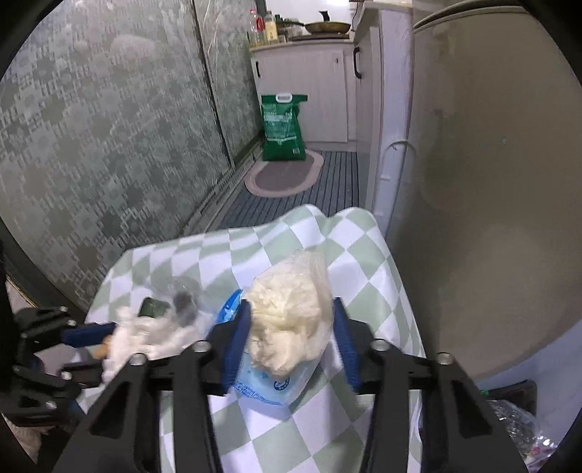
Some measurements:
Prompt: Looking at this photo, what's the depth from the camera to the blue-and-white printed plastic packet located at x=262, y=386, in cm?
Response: about 10.5 cm

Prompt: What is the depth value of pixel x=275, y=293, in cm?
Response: about 12.1 cm

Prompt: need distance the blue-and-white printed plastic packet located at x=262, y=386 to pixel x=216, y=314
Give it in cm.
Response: about 7.4 cm

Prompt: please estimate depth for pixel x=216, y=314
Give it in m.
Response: about 0.160 m

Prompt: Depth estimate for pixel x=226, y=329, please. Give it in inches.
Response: about 3.5 in

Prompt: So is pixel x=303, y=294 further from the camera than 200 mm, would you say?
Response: nope

